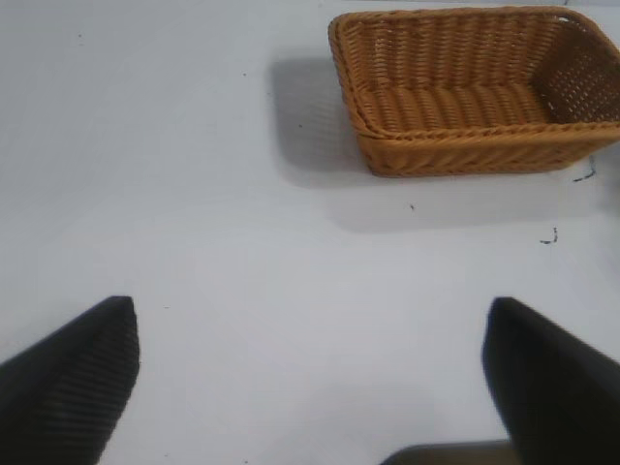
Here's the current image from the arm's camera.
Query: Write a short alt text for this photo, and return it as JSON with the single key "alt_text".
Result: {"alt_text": "An empty brown woven basket on a white surface, with dark blurry gripper fingers at the lower corners."}
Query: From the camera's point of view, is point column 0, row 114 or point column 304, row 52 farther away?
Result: Point column 304, row 52.
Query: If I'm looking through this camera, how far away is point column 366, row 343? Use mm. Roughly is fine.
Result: 346 mm.
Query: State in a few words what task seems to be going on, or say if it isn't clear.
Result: Unclear; the gripper is above a table with an empty basket
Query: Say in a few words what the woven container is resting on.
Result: A white tabletop
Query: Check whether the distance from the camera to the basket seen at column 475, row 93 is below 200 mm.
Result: No.
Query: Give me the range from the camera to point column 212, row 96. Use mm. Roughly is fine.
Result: 483 mm.
